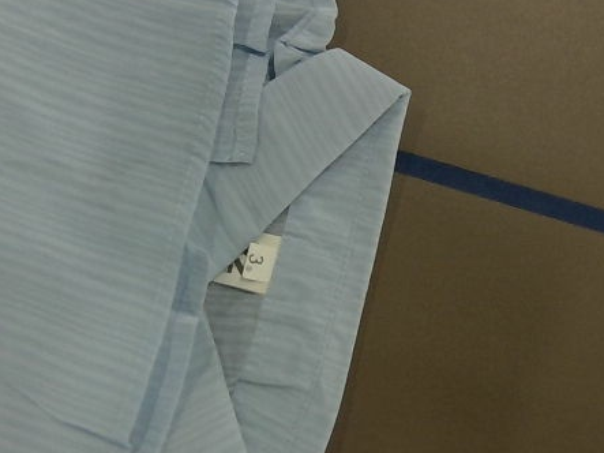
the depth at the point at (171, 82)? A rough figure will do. Roughly 27 cm.
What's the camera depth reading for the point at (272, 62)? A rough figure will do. Roughly 28 cm.
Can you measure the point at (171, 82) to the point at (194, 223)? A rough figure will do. Roughly 6 cm.
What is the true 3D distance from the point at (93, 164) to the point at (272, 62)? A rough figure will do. Roughly 9 cm.
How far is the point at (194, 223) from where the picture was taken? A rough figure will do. Roughly 27 cm.
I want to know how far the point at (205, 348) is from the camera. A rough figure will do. Roughly 27 cm.
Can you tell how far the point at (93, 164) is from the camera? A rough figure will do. Roughly 27 cm.
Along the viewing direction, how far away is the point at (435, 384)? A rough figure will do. Roughly 26 cm.
